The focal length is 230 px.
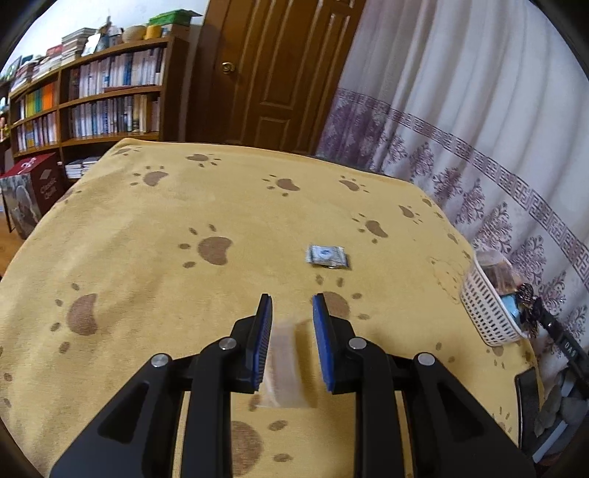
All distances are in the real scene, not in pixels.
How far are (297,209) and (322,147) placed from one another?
86.8 centimetres

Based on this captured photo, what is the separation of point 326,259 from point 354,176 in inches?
12.37

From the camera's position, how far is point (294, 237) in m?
0.290

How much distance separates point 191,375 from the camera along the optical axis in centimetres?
6.5

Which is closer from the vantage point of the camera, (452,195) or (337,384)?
(337,384)

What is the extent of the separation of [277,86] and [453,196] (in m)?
1.041

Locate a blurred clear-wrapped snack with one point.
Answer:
[285, 364]

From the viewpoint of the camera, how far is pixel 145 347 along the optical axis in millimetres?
141

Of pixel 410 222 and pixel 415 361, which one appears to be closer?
pixel 415 361

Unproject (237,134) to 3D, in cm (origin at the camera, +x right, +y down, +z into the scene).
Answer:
(-32.1, -63.6, 120.2)

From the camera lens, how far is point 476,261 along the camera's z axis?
0.231 m

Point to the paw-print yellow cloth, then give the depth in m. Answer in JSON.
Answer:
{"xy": [155, 235], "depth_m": 0.225}

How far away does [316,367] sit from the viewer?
6.80 inches

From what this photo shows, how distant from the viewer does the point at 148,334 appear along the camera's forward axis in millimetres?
150

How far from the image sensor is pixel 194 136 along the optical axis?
1.165 m

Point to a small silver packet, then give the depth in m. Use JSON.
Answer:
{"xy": [327, 256], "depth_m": 0.257}

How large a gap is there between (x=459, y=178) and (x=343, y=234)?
0.524 m

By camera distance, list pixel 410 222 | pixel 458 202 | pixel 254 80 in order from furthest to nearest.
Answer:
pixel 254 80
pixel 458 202
pixel 410 222

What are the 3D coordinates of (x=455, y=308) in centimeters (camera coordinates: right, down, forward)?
(23.9, 9.7, 25.9)

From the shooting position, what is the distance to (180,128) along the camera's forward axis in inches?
42.98
